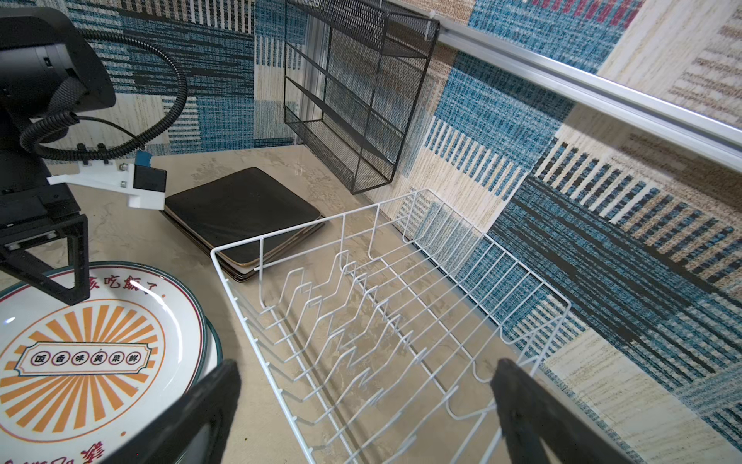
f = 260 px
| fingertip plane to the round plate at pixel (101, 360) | 133 millimeters |
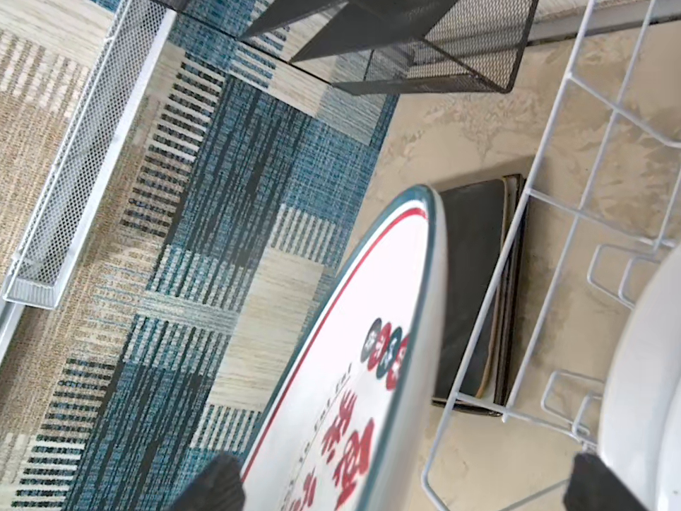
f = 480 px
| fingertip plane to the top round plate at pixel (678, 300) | 76 millimeters |
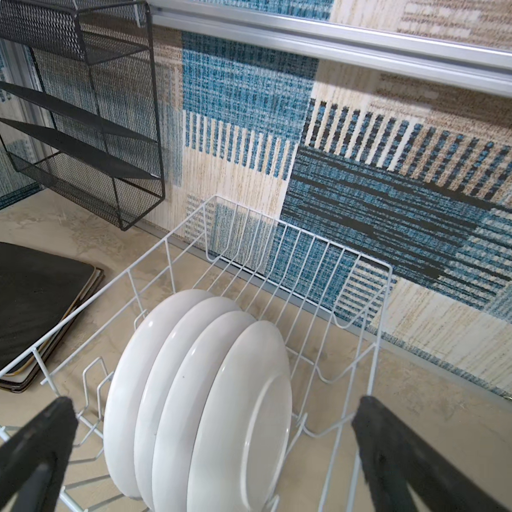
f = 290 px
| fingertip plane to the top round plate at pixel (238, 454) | 78 millimeters |
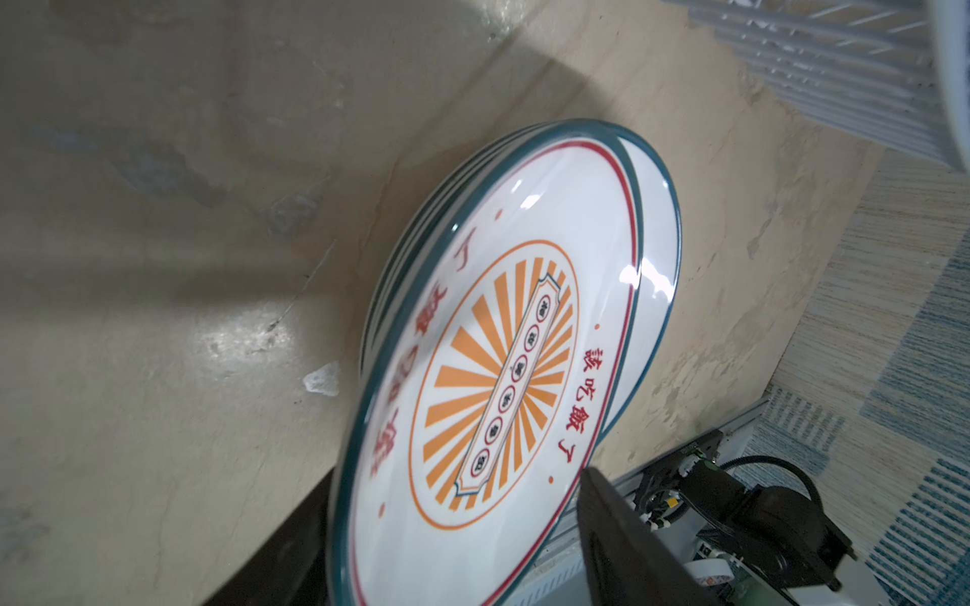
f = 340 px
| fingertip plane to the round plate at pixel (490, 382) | 57 millimeters |
